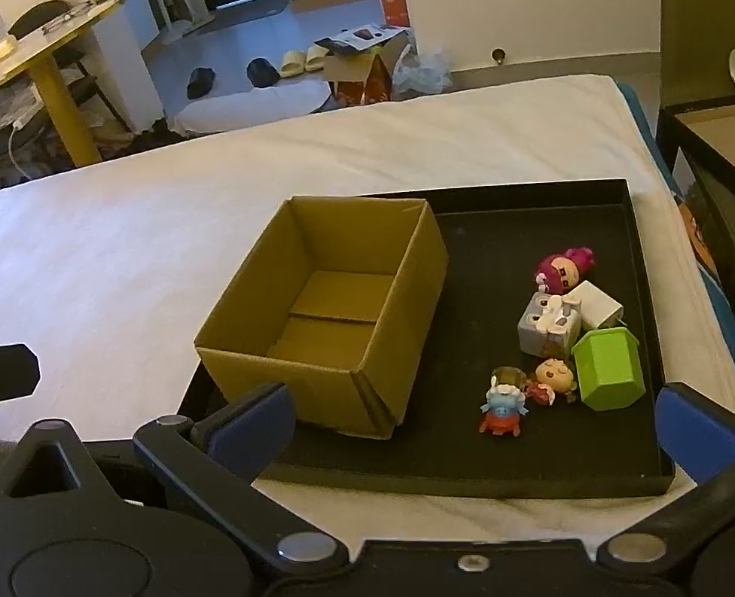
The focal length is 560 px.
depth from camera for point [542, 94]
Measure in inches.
about 30.7 inches
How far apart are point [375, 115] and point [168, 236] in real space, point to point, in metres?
about 0.370 metres
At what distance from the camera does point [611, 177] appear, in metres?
about 0.617 metres
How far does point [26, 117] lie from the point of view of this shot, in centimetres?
about 155.7 centimetres
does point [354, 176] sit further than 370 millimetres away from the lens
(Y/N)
Y
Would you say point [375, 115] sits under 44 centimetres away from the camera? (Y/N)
N
